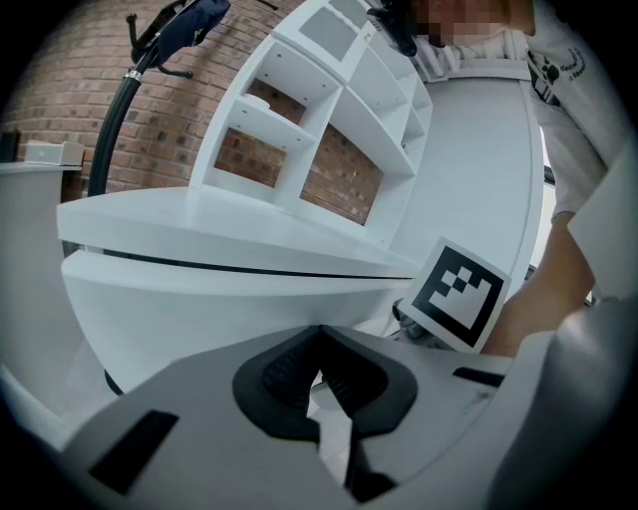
**Need to know if the point at <386, 346> is further from the camera than the point at <264, 174>.
A) No B) Yes**
A

**Pick the nearer of the point at <346, 345> and the point at <316, 214>.
A) the point at <316, 214> B) the point at <346, 345>**
B

**Which lies at a shorter distance from the camera: the point at <364, 154> or the point at <206, 147>?
A) the point at <206, 147> B) the point at <364, 154>**
A

**Camera distance of the point at <356, 195>?
A) 41 inches B) 63 inches C) 27 inches D) 17 inches**
A

**How far are the point at <386, 346> and the point at <206, 147> from each other?
A) 38 inches B) 18 inches**
B

